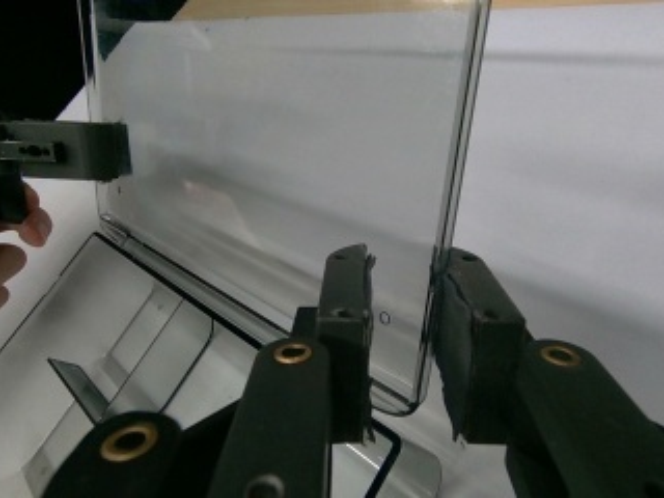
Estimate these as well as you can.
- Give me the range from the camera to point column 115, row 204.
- ~224 millimeters
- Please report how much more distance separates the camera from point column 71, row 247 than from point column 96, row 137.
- ~128 millimeters
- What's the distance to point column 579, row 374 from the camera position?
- ~61 millimeters
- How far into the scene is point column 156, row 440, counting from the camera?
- ~54 millimeters
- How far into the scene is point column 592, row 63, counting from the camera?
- ~178 millimeters
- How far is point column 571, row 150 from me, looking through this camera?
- ~163 millimeters
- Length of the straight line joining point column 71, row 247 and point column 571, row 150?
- ~315 millimeters
